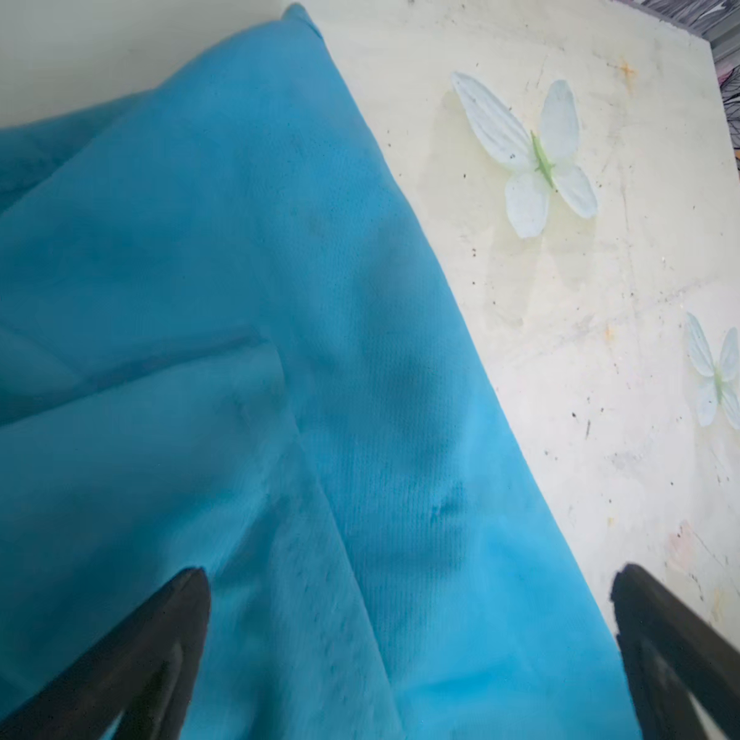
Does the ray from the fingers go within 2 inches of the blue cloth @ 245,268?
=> No
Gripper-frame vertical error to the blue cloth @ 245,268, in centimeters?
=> up by 5.3
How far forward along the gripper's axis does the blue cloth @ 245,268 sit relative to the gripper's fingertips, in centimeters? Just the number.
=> 6.6
